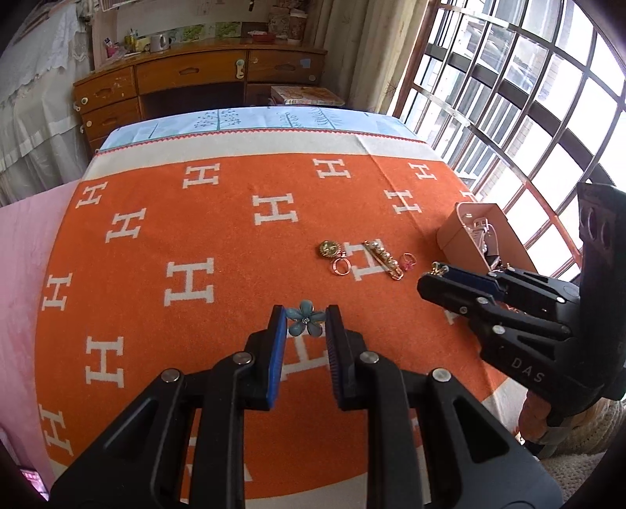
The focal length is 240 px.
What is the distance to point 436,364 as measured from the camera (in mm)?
179

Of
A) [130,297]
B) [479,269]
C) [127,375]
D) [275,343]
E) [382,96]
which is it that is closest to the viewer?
[275,343]

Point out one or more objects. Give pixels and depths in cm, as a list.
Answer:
- orange blanket (156, 235): 21.4 cm
- blue flower brooch (306, 322): 12.4 cm

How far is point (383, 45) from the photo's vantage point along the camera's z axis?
49.8 cm

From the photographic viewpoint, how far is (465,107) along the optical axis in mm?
559

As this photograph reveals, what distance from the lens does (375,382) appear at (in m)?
0.07

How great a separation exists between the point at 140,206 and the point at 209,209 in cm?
9.2

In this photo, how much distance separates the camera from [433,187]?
0.35 meters

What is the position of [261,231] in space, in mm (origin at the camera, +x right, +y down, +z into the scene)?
(-45, -14, 238)

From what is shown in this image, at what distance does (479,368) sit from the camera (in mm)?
178

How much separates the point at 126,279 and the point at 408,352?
26.9 centimetres

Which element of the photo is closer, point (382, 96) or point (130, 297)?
point (130, 297)

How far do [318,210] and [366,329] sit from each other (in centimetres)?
13.9

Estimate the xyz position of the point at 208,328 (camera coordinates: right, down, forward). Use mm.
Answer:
(-79, 66, 173)

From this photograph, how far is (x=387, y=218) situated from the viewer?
0.28 meters

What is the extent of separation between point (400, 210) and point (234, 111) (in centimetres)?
36.1

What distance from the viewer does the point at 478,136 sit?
1.726 feet

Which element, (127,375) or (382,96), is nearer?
(127,375)
